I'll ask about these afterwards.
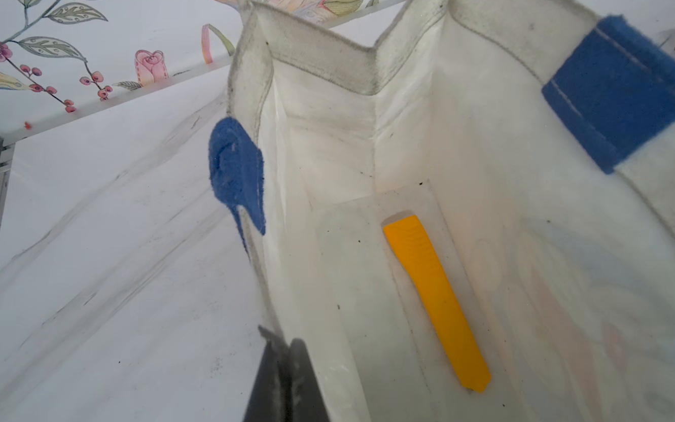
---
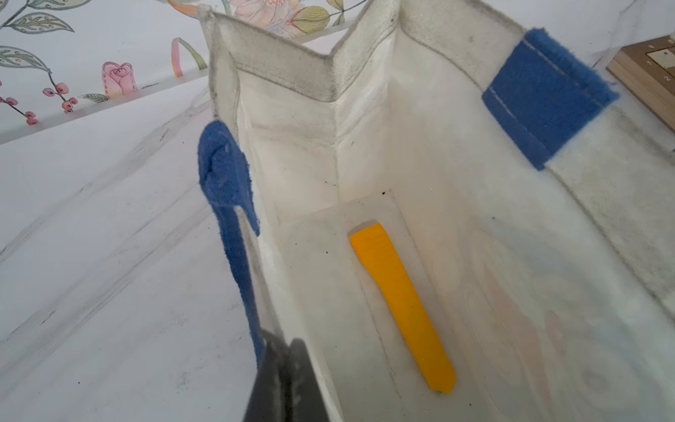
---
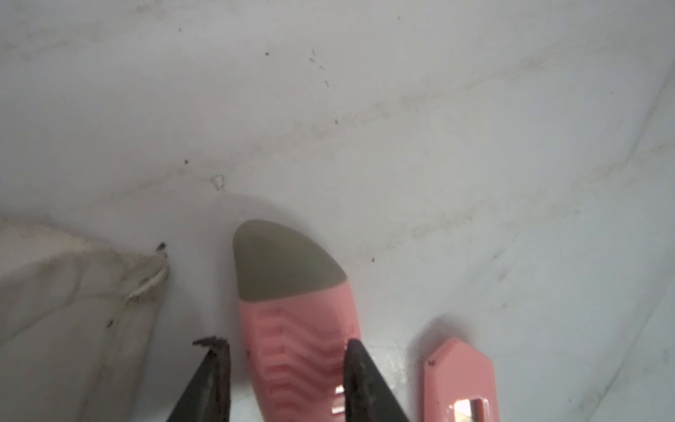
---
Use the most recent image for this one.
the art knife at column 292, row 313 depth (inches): 3.8
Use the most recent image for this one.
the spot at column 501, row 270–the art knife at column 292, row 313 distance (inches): 3.3
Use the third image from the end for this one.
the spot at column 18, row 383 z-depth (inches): 12.2
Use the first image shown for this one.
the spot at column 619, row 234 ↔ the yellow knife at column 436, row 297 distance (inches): 6.2
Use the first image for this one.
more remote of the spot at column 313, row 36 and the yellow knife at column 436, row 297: yellow knife at column 436, row 297
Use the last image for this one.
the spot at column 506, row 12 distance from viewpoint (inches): 5.1
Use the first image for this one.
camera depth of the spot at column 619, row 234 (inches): 6.5
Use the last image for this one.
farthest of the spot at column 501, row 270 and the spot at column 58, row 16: spot at column 501, row 270
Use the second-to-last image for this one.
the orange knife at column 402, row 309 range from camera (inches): 12.2
